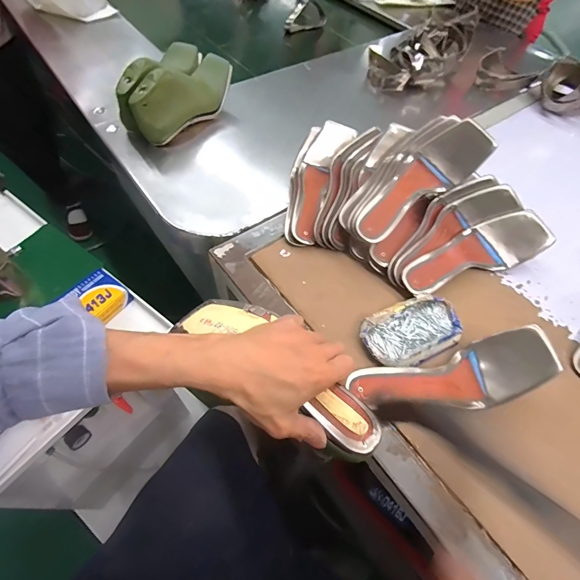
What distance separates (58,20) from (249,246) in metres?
0.973

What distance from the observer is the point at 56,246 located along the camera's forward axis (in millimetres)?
640

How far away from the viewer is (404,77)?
29.93 inches

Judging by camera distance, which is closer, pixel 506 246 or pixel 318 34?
pixel 506 246

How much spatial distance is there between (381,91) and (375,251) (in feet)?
1.733

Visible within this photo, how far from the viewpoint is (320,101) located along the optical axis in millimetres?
982

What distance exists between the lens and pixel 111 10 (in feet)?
2.959

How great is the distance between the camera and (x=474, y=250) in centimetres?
51.5

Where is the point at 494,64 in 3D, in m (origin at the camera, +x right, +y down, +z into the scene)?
(0.496, -0.547, 0.820)

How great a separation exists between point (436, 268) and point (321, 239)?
0.168 m

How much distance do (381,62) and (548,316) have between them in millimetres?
718

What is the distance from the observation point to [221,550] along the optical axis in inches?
17.96

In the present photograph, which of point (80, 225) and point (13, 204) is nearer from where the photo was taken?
point (13, 204)

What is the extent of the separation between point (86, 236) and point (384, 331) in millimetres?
1357

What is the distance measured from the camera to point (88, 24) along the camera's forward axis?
2.907ft

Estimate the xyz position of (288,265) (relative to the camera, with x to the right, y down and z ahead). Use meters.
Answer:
(-0.003, -0.036, 0.496)

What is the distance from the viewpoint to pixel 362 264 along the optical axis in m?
0.502

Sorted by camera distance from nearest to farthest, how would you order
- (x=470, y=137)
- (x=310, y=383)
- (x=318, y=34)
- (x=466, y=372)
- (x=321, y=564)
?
1. (x=310, y=383)
2. (x=466, y=372)
3. (x=470, y=137)
4. (x=321, y=564)
5. (x=318, y=34)

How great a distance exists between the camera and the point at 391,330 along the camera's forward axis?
0.445 metres

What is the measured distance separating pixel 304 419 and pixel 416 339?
0.215 metres

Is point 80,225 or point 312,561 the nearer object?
point 312,561

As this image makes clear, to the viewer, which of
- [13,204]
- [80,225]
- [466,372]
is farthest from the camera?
[80,225]

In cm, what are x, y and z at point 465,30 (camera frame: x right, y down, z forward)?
(43.5, -64.3, 83.6)
